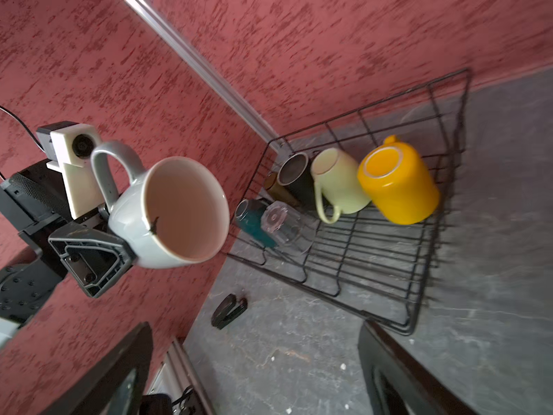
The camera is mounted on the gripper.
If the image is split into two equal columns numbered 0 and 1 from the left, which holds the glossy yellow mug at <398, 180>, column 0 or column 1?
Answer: column 1
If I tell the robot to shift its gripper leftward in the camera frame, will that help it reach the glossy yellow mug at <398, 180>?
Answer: no
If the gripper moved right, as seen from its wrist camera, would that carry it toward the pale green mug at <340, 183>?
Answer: yes
